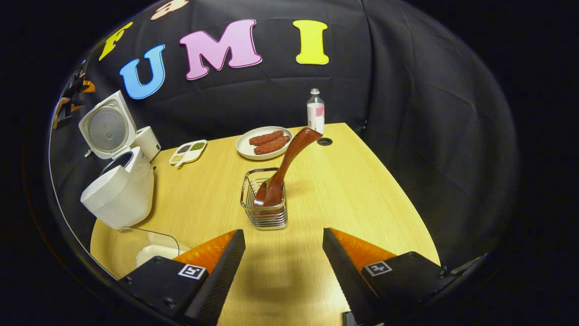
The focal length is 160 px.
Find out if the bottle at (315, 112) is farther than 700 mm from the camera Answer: No
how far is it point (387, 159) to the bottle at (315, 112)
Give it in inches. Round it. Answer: Around 22 in
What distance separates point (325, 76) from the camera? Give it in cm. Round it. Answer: Around 64 cm
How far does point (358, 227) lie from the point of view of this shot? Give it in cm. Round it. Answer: Around 27 cm
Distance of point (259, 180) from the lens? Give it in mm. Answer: Around 331 mm
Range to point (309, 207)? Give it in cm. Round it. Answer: Around 32 cm
